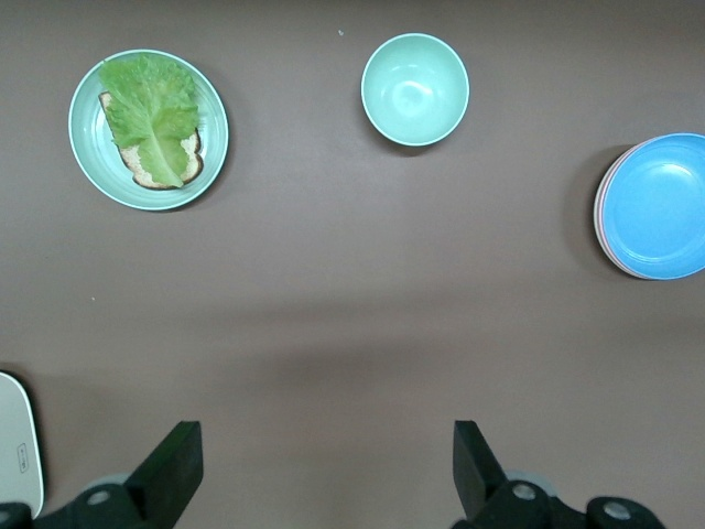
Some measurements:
[request] Is the camera more than 20 centimeters away from the point at <478, 446>?
[reply] No.
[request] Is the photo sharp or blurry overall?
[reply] The photo is fairly sharp overall.
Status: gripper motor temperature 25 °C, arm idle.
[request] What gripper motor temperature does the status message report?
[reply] It reports a gripper motor temperature of 25 °C.
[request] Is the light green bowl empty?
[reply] Yes, it's empty.
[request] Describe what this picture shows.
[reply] Seen from above, a grey-brown surface holds a plate with bread and lettuce, an empty light green bowl, and a stack of plates with a blue one on top, with dark gripper fingers at the bottom edge and part of a white object at the lower left.
